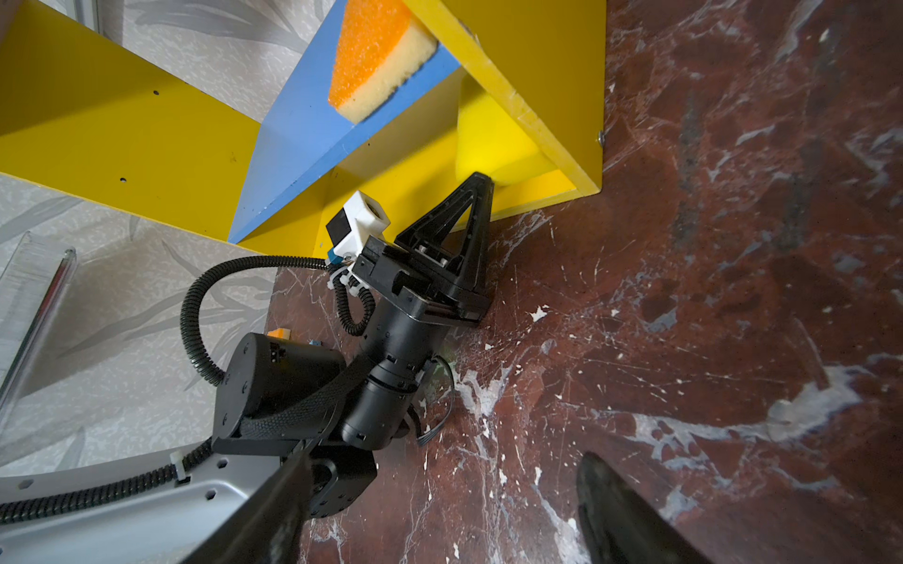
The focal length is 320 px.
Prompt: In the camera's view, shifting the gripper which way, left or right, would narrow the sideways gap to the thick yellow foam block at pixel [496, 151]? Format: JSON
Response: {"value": "right"}

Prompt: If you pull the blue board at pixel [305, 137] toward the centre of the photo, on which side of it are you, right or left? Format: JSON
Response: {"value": "right"}

